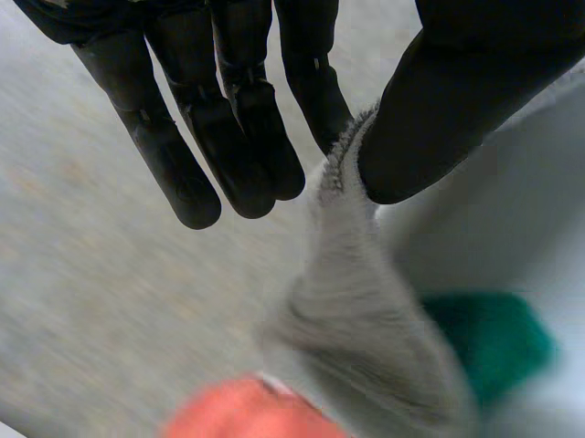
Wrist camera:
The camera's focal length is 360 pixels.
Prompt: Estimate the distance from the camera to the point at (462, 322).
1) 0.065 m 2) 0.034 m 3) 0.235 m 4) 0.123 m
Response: 3

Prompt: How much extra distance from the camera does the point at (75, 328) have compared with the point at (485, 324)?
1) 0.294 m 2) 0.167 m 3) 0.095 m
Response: 1

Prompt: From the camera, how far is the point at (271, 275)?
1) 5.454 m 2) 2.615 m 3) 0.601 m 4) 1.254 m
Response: 3

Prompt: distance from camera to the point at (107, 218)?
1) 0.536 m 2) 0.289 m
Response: 1

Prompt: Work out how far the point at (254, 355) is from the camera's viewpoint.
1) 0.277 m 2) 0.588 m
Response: 2

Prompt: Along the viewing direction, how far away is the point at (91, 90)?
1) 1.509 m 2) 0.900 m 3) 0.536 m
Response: 3

